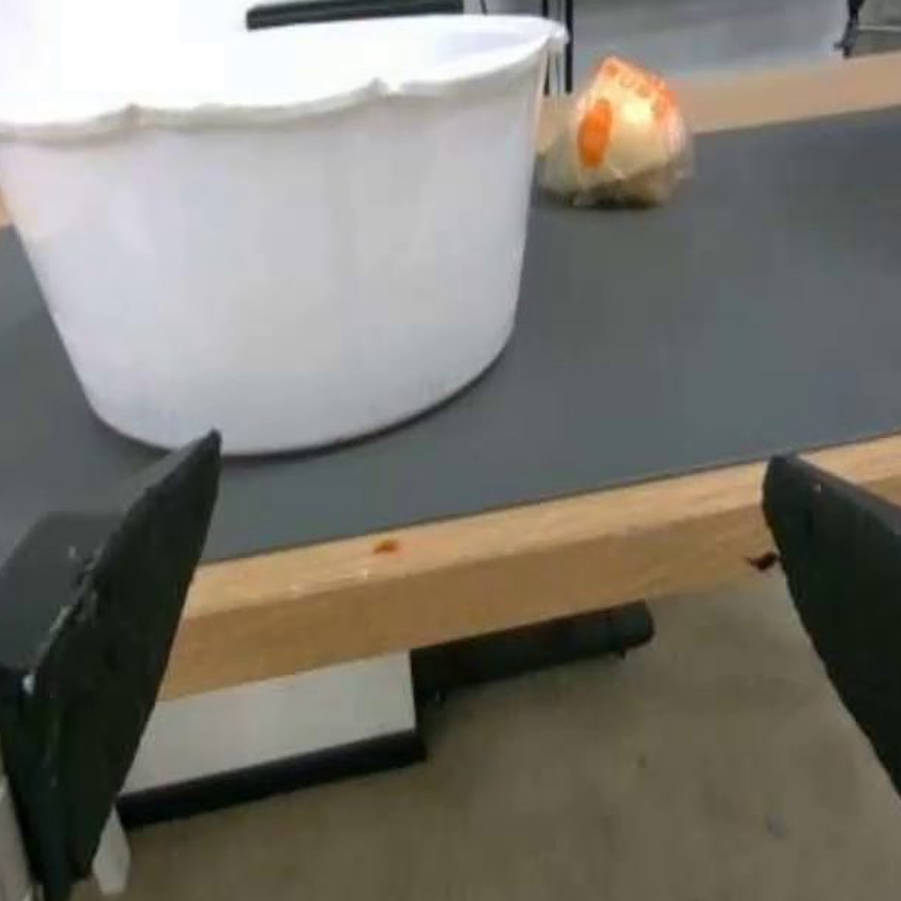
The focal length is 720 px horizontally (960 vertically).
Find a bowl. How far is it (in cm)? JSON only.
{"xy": [289, 272], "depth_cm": 22.6}
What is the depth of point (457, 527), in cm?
22.9
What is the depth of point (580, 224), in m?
0.43
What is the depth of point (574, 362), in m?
0.30
